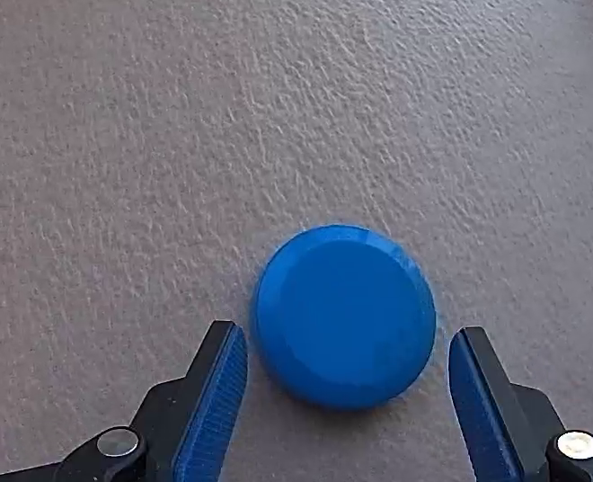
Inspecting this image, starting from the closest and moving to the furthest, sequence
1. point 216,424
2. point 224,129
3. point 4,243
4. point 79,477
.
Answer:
point 79,477 → point 216,424 → point 4,243 → point 224,129

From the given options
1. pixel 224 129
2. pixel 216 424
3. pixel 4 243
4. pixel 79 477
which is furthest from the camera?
pixel 224 129

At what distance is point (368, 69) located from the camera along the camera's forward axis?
18.5cm

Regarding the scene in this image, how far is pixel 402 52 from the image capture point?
193mm

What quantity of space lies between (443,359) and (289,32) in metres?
0.120

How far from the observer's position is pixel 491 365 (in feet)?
0.331

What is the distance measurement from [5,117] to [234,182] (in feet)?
0.241

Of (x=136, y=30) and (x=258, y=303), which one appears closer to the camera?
(x=258, y=303)

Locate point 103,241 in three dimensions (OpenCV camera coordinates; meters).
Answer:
(-0.052, 0.001, 0.142)

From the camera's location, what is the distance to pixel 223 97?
16.7 centimetres

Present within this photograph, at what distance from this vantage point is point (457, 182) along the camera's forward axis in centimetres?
17.7

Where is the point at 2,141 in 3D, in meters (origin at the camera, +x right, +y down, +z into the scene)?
(-0.087, -0.027, 0.143)

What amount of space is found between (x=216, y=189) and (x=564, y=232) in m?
0.122

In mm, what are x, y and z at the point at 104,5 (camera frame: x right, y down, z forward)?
(-67, -78, 168)

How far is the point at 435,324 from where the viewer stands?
143mm

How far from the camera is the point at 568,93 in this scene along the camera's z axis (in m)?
0.210

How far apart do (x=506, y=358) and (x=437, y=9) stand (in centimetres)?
14.1

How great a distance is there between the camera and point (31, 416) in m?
0.122

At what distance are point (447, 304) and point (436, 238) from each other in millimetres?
21

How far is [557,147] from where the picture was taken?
197 millimetres

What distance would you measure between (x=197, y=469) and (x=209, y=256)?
0.242ft

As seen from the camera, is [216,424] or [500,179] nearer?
[216,424]

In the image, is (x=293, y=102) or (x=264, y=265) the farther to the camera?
(x=293, y=102)
